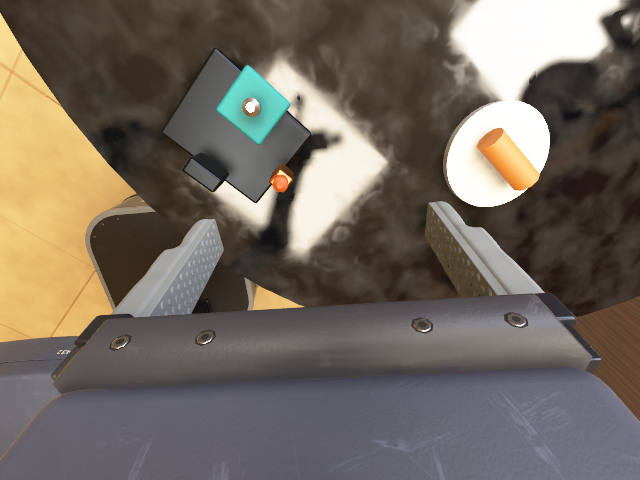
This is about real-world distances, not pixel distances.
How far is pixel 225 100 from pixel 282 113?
5.2 cm

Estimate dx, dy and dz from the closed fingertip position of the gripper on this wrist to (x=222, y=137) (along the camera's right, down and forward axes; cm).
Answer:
(-10.1, -9.9, 15.1)

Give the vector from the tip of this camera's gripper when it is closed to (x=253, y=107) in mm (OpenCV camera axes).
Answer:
(-59, -109, 103)

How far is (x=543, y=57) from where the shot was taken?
0.32 metres

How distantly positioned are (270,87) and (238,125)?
4.5 centimetres

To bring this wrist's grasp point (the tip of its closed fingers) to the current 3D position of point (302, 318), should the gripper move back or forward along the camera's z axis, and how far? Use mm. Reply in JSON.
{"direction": "back", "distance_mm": 89}

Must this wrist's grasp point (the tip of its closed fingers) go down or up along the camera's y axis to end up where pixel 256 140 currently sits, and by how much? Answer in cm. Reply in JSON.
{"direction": "up", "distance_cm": 8.9}

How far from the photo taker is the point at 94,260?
37.56 inches

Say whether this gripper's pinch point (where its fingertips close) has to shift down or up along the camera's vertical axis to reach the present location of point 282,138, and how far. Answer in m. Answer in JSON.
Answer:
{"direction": "up", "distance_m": 0.099}

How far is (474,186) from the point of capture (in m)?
0.36

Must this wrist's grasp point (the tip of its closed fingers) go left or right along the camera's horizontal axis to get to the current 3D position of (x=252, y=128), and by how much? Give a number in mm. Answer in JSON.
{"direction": "left", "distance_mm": 65}

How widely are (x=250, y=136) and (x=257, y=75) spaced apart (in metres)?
0.05

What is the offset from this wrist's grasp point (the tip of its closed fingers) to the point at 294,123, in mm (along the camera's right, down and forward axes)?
(-27, -113, 150)

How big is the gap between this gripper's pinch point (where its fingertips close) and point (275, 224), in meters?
0.22

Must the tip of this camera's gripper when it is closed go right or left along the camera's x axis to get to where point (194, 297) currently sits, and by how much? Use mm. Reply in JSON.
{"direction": "left", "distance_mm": 55}

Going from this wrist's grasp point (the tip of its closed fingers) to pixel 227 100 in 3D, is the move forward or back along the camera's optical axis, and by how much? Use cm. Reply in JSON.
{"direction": "forward", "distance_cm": 11.4}

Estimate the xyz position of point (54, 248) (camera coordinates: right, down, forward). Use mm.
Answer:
(-1038, 33, 1193)

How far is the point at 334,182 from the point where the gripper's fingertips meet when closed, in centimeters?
21.0

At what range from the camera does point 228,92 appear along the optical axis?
0.904 feet

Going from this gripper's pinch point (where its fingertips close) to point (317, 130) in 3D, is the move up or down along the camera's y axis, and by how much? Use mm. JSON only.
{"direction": "up", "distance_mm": 115}
